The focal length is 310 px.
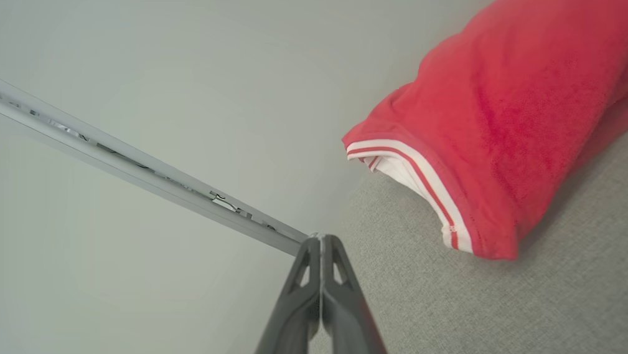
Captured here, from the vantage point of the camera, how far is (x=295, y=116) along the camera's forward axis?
2.063 ft

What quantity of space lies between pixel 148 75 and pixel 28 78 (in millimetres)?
215

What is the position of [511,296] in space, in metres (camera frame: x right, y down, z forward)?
(0.108, 0.064, 0.156)

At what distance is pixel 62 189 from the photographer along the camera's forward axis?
0.649 metres

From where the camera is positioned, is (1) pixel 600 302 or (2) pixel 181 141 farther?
(2) pixel 181 141

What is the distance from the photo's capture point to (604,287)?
4.89 inches

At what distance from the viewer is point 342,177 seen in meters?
0.684

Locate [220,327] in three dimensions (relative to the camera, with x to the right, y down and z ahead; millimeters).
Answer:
(-268, 425, 823)

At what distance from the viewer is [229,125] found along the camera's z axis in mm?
631

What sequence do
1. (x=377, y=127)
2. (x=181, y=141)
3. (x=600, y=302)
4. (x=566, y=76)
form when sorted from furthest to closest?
(x=181, y=141)
(x=377, y=127)
(x=566, y=76)
(x=600, y=302)

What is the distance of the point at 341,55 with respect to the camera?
0.590 meters

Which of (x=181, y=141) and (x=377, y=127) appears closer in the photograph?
(x=377, y=127)

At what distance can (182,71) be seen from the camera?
0.589m

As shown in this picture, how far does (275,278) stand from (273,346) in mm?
748

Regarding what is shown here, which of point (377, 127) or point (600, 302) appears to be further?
point (377, 127)

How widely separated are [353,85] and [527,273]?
1.664 feet

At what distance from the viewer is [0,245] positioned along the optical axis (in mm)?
684

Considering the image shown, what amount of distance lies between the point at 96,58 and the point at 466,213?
0.659 m

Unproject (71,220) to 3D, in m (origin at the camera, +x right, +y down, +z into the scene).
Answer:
(-0.542, 0.098, 0.676)

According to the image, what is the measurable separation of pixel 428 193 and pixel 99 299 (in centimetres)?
89.8

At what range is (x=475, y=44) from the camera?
0.232m

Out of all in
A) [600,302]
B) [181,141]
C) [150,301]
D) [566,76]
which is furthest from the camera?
[150,301]

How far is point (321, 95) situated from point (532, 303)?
0.526 meters
